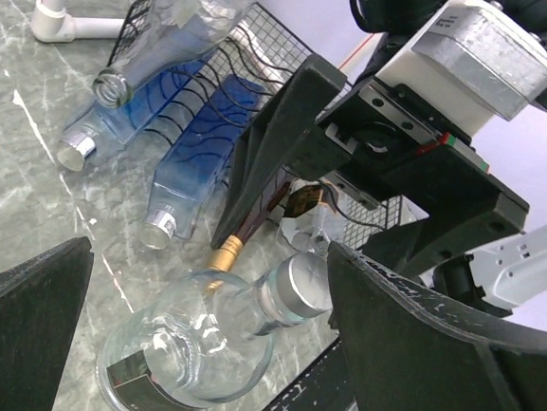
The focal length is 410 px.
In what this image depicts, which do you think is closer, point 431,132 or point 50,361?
point 50,361

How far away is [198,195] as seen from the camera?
398mm

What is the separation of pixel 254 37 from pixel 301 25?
0.215 metres

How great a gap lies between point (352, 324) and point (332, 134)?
14.6 cm

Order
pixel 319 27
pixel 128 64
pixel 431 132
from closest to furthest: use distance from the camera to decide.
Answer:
pixel 431 132 < pixel 128 64 < pixel 319 27

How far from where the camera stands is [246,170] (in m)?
0.247

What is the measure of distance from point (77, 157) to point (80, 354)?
0.179 m

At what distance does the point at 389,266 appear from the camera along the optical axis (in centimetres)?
25.7

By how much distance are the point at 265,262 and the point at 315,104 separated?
349 mm

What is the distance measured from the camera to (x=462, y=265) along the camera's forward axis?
0.544 metres

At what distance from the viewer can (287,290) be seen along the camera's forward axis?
0.206 m

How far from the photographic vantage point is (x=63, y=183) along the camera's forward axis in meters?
0.405

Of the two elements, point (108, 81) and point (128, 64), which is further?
point (128, 64)

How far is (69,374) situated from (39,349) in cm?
27.2

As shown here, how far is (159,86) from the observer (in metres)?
0.460

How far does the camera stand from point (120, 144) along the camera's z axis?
1.292 feet

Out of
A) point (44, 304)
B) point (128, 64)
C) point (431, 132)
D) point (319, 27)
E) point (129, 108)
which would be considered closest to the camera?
point (44, 304)

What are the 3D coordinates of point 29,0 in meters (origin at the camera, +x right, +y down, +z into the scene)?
(-0.318, -0.269, 0.495)

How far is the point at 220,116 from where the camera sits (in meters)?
0.505

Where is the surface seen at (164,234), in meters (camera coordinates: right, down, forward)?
(-0.101, 0.027, 0.370)

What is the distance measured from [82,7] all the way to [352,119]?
502 millimetres

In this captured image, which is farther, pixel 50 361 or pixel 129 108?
pixel 129 108

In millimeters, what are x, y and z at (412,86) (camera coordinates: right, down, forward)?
(66, -57, 205)
